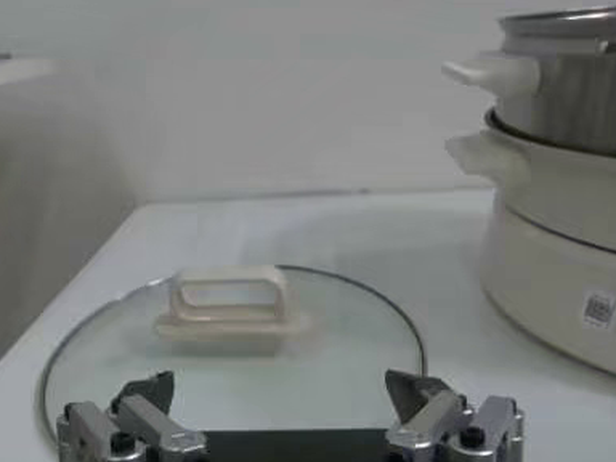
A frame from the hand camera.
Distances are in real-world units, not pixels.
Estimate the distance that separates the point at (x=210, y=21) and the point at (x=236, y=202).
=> 9.1 in
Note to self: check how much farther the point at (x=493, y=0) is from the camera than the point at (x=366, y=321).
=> 8.9 in
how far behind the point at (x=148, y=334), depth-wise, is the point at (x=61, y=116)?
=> 10.5 in
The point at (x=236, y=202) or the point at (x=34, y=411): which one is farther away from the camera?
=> the point at (x=236, y=202)
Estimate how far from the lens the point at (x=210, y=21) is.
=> 25.8 in
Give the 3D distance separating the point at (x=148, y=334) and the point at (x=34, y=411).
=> 4.2 in
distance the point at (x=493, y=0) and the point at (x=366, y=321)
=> 17.5 in
